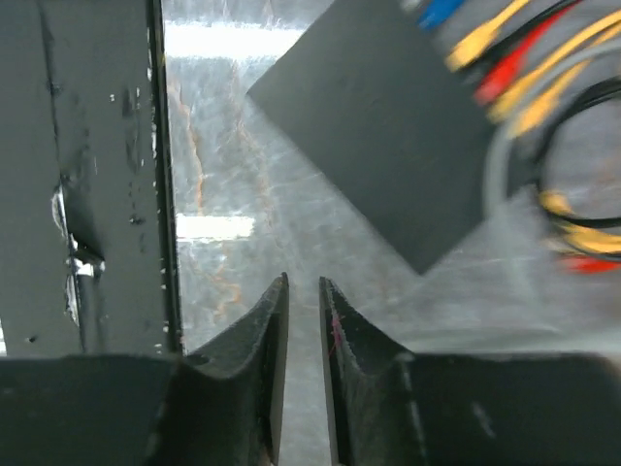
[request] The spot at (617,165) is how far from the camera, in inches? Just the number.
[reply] 10.2
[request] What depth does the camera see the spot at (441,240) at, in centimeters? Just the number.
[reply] 24.0
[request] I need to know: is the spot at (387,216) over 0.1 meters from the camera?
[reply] Yes.
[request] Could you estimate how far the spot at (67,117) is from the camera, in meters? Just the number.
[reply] 0.233
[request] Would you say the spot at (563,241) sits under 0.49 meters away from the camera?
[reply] Yes.
